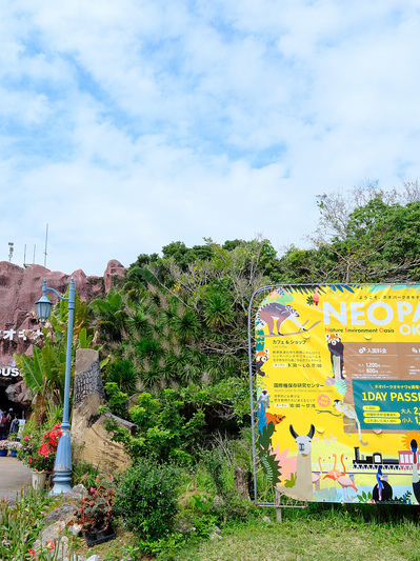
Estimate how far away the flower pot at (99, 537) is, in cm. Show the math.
Edge pixels: (84, 540), (115, 531)
Actual size ≈ 36.6 cm
Apparent size = √((115 − 84)² + (540 − 531)²) = 32 px
Focal length ≈ 490 px
Distance = focal length × actual size / apparent size = 490 × 36.6 / 32 = 560.4 cm
